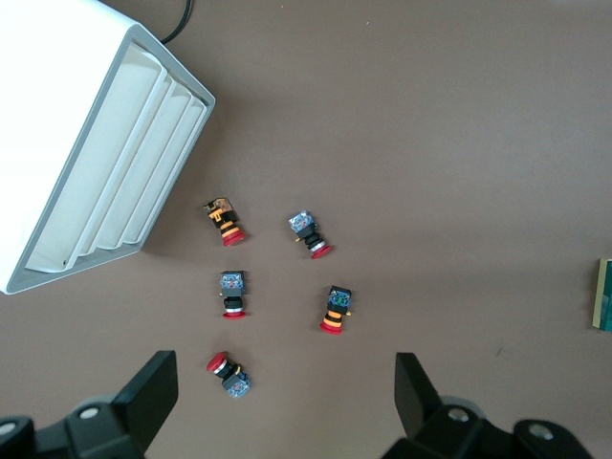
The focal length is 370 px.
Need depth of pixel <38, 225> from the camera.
337 mm

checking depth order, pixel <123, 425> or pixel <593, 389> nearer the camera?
pixel <123, 425>

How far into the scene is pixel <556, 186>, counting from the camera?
619 mm

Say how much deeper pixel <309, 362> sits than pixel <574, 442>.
555 mm

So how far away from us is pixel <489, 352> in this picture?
648 mm

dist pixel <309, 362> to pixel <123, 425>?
568 mm

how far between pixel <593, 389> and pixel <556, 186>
371 mm

